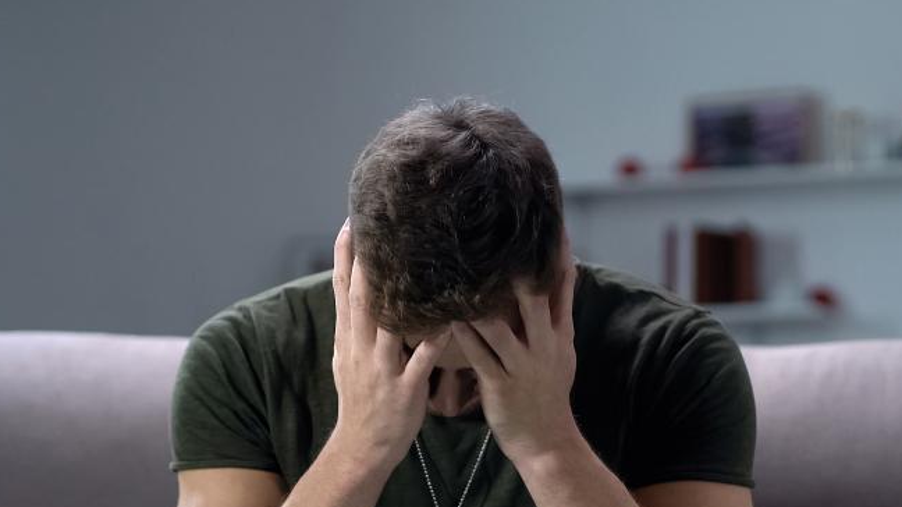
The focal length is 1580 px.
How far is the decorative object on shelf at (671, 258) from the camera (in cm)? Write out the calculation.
Opposite edges: (670, 224), (670, 291)
True size ≈ 19.9 cm
Size in the image = 291 - 224 = 67 px
Depth = focal length * true size / size in the image = 1580 * 19.9 / 67 = 469.3 cm
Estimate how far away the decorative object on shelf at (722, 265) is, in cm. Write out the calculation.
Opposite edges: (726, 227), (726, 304)
True size ≈ 22.5 cm
Size in the image = 304 - 227 = 77 px
Depth = focal length * true size / size in the image = 1580 * 22.5 / 77 = 461.7 cm
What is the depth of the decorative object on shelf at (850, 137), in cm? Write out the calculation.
Opposite edges: (847, 109), (848, 166)
True size ≈ 16.6 cm
Size in the image = sqrt((848 - 847)^2 + (166 - 109)^2) = 57 px
Depth = focal length * true size / size in the image = 1580 * 16.6 / 57 = 460.1 cm
